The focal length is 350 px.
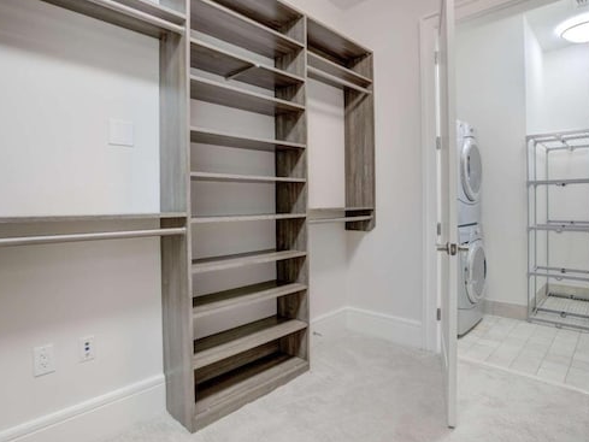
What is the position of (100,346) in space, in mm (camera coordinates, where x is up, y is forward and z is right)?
(-571, 1625, -888)

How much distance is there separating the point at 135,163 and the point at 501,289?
3387 mm

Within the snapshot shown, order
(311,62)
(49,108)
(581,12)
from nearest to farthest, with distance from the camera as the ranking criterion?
(49,108)
(311,62)
(581,12)

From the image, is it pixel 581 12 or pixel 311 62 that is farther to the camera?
pixel 581 12

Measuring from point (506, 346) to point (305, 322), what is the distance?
5.32 feet

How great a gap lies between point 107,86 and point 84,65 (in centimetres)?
11

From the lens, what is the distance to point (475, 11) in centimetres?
222

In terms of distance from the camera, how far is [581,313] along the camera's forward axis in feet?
10.8

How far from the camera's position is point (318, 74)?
7.71 feet

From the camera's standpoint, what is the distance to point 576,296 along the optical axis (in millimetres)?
3867

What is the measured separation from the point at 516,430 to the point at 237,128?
2135 mm

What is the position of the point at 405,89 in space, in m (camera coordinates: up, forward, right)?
(0.99, 2.57, 0.83)

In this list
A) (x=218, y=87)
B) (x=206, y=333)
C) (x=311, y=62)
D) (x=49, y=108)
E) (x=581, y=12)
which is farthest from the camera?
(x=581, y=12)

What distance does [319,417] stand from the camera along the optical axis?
1754mm

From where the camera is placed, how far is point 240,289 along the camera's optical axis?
2141mm

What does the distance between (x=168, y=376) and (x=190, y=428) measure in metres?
0.28

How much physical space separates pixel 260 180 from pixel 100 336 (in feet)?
3.50

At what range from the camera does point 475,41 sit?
11.1 ft

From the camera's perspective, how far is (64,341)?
4.97 ft

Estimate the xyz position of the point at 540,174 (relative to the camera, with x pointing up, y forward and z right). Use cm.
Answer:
(51, 372, 265)

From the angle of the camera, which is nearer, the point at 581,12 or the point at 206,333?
the point at 206,333

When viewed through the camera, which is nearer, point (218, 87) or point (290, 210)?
point (218, 87)

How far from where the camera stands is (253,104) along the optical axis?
2065 mm
